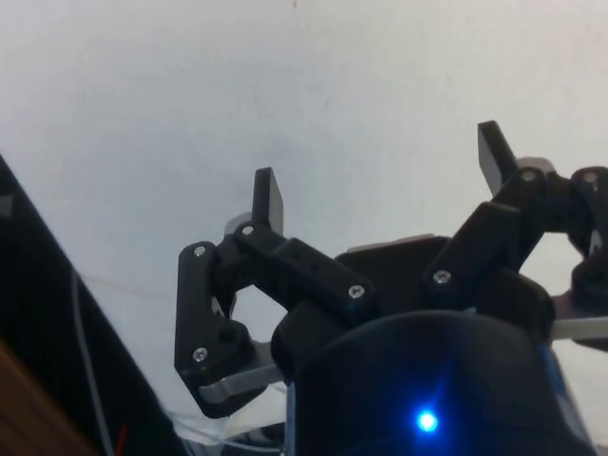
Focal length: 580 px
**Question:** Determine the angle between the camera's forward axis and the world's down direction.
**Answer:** approximately 43 deg

